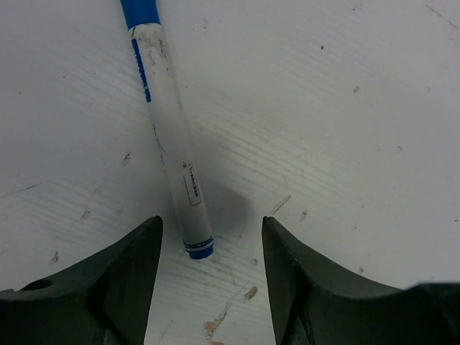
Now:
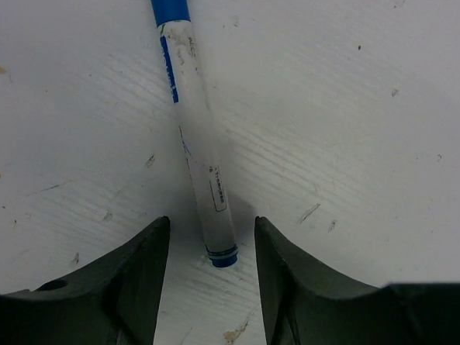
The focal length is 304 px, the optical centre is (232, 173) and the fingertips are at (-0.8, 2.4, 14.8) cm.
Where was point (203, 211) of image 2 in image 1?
[178, 205]
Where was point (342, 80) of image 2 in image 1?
[307, 78]
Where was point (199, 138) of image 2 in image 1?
[172, 135]
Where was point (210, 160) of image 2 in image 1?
[184, 156]
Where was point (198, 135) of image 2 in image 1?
[171, 132]
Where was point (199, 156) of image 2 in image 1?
[173, 153]
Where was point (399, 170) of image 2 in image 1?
[363, 161]
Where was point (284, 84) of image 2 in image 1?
[252, 83]
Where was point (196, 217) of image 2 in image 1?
[172, 211]
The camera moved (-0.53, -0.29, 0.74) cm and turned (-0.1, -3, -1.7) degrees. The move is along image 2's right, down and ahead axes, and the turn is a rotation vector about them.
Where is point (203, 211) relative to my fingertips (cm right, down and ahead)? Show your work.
Match in image 1: (178, 205)
Lens distortion: small
With the camera's turn undone = (178, 205) rotated by (0.1, 3, 1.7) degrees = (193, 203)
Shift in x = 193 − 203 = -10 px
Pixels from centre = 193 − 232 = -39 px
Depth = (focal length × move right − pixels from centre × move ahead) / shift = (304 × (-0.53) − (-39) × 0.74) / (-10) = (-161.12 − (-28.86)) / (-10) = -132.26 / (-10) = 13.2 cm
Right of the camera = (x − centre x) × depth / focal length = (203 − 232) × 13.2 / 304 = -1.3 cm
Down from the camera = (y − centre y) × depth / focal length = (211 − 173) × 13.2 / 304 = 1.6 cm
Offset = (right, down, depth) − fingertips = (-1.3, 1.6, 13.2) − (-0.8, 2.4, 14.8) = (-0.5, -0.8, -1.6) cm
If I closed now, would that point be between the fingertips? maybe
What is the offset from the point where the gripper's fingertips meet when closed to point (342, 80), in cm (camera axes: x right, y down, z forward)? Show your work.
Match in image 1: (307, 78)
Lens distortion: small
With the camera's turn undone = (307, 78) rotated by (0.1, 3, 1.7) degrees = (327, 79)
Shift in x = 327 − 342 = -15 px
Pixels from centre = 327 − 232 = 95 px
Depth = (focal length × move right − pixels from centre × move ahead) / shift = (304 × (-0.53) − 95 × 0.74) / (-15) = (-161.12 − 70.3) / (-15) = -231.42 / (-15) = 15.4 cm
Right of the camera = (x − centre x) × depth / focal length = (342 − 232) × 15.4 / 304 = 5.6 cm
Down from the camera = (y − centre y) × depth / focal length = (80 − 173) × 15.4 / 304 = -4.7 cm
Offset = (right, down, depth) − fingertips = (5.6, -4.7, 15.4) − (-0.8, 2.4, 14.8) = (6.4, -7.1, 0.6) cm
If I closed now, would that point be between the fingertips? no
